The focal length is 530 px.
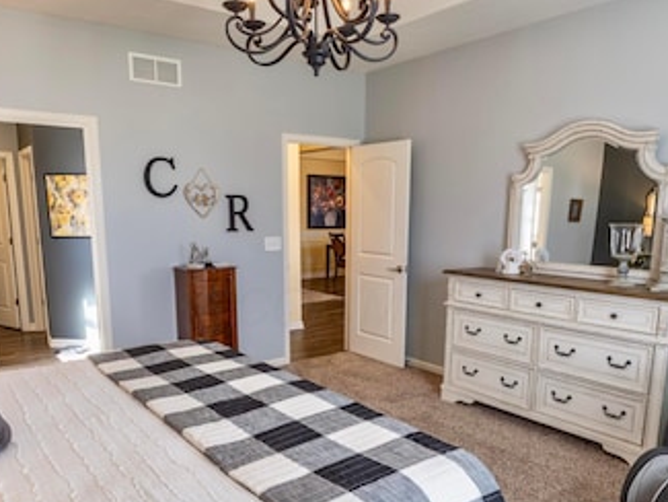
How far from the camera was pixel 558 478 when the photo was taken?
264 cm

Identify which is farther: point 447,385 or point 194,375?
point 447,385

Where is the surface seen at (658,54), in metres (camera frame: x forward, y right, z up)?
(3.12, 1.81, 1.07)

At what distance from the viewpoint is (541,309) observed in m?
3.21

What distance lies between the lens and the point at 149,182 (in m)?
3.90

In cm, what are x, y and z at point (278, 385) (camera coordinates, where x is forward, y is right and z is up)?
(203, -22, -53)

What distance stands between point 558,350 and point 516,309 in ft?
1.18

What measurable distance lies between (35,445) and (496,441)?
2467 mm

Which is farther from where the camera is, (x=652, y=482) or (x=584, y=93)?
(x=584, y=93)

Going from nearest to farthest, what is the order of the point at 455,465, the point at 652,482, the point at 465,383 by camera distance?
the point at 455,465
the point at 652,482
the point at 465,383

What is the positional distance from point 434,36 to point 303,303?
4369mm

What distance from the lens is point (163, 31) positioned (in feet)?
12.6

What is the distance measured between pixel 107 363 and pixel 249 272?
212cm

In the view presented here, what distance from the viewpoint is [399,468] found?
136cm

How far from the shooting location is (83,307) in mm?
4975

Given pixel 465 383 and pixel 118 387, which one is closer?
pixel 118 387

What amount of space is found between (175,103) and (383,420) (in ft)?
10.2

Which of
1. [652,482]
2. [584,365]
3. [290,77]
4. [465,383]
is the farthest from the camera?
[290,77]

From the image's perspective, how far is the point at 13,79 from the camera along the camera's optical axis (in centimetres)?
341

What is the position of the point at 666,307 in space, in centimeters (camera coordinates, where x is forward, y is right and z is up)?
(269, 169, -30)

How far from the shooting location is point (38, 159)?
16.8 ft

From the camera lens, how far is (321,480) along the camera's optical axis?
131cm

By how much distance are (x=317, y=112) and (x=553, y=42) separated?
193 cm
